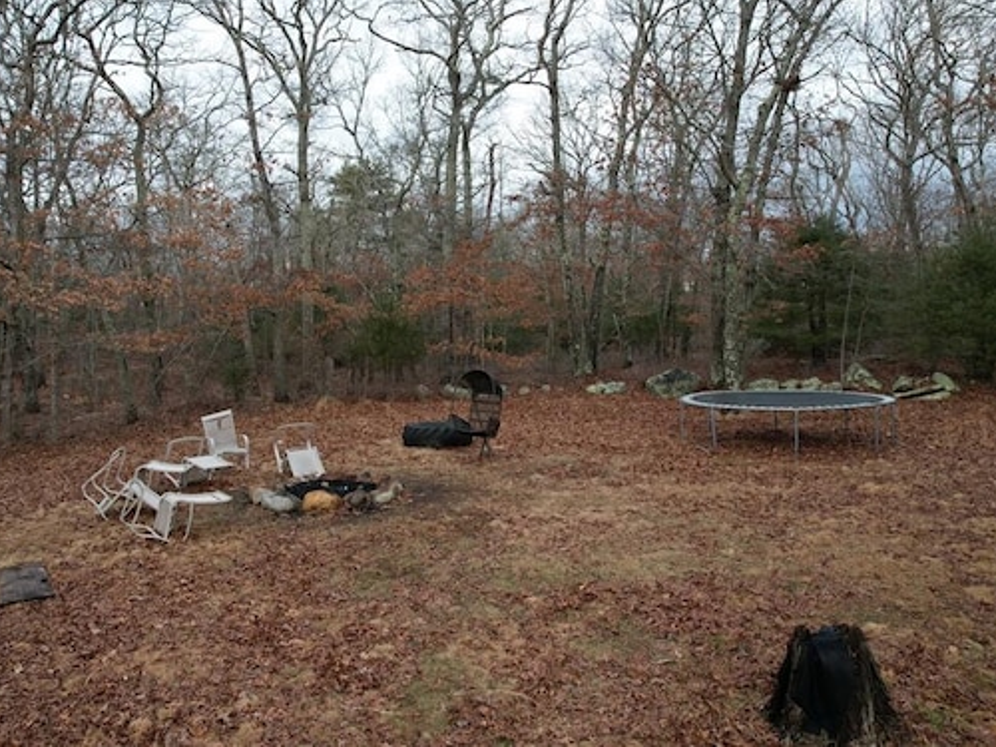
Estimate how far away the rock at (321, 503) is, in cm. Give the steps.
Edges: (300, 502), (342, 502)
Real size ≈ 35.1 cm
Size in pixels = 342 - 300 = 42 px
Focal length ≈ 730 px
Depth = focal length · real size / size in pixels = 730 · 35.1 / 42 = 610.1 cm
